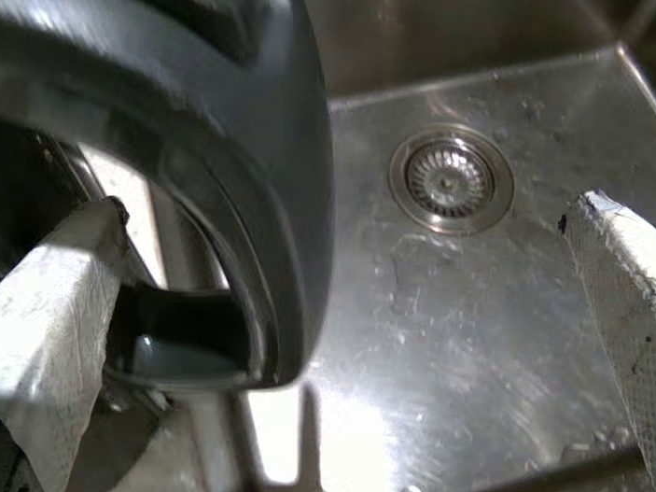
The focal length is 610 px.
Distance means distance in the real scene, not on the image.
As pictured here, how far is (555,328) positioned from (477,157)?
16.4cm

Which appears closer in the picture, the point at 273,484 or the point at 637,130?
the point at 273,484

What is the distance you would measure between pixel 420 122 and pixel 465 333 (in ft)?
0.65

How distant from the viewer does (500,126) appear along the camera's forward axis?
570 millimetres

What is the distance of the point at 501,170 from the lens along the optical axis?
21.84 inches

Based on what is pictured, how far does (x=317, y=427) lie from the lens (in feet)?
1.52

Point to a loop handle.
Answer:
(218, 135)

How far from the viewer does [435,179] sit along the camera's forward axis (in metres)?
0.54

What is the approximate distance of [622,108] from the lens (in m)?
0.59

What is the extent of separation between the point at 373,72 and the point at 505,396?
291 millimetres

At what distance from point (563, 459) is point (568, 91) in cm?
33.5

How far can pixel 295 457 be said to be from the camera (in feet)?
1.50

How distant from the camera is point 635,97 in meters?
0.60

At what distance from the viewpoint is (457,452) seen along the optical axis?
0.47m

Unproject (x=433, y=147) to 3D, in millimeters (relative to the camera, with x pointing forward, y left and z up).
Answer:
(556, -94, 89)

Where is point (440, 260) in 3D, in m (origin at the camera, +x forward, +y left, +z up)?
(0.515, -0.093, -0.012)
